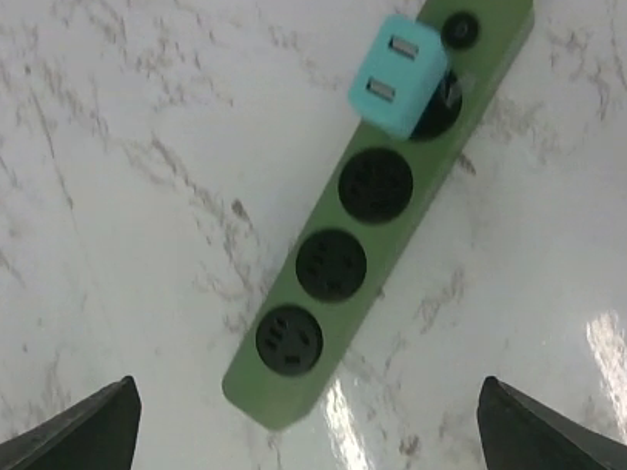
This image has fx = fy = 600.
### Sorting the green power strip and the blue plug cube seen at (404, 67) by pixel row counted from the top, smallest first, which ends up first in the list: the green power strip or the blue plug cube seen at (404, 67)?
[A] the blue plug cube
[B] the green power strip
A

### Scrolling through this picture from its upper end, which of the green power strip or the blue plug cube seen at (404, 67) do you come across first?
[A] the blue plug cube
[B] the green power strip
A

